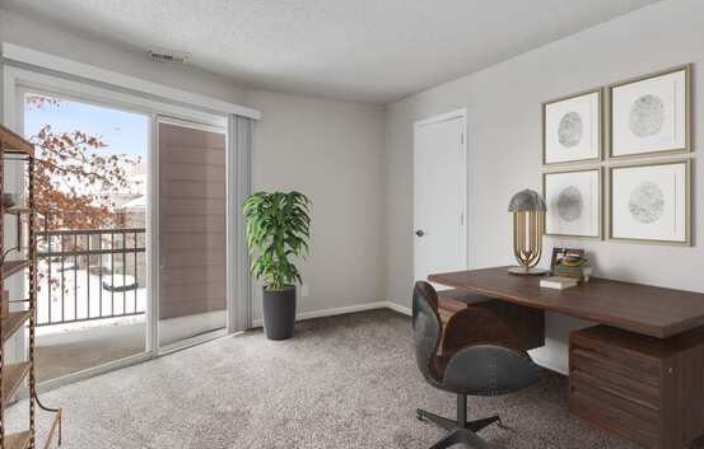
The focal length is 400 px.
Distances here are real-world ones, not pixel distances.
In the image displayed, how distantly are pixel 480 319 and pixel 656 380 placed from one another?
2.40 ft

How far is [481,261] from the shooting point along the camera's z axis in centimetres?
362

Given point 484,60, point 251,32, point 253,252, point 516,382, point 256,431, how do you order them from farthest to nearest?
point 253,252 > point 484,60 > point 251,32 > point 256,431 > point 516,382

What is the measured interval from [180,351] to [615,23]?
13.4 feet

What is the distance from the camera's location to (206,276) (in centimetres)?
379

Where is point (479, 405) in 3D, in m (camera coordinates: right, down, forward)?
(0.80, 1.13, 2.58)

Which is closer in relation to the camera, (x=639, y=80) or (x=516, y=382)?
(x=516, y=382)

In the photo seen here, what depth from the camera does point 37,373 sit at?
111 inches

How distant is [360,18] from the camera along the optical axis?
260 centimetres

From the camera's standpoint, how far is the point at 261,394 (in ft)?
8.85

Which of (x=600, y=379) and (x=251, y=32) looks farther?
(x=251, y=32)

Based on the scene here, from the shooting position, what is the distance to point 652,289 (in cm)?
241

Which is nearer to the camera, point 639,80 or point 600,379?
point 600,379

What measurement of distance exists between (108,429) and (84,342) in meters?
1.38

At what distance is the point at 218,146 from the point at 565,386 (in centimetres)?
348

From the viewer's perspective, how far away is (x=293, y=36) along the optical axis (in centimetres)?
286

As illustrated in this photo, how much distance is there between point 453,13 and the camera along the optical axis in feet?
8.33

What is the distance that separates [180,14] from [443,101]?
2.50 meters

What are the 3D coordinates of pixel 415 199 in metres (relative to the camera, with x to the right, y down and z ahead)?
(0.69, -0.28, 4.44)

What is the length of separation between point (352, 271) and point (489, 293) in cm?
251

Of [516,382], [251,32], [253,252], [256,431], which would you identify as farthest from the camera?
[253,252]

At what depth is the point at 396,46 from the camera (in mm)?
3063

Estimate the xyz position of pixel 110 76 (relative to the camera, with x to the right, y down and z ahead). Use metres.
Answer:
(-1.74, -1.06, 2.84)
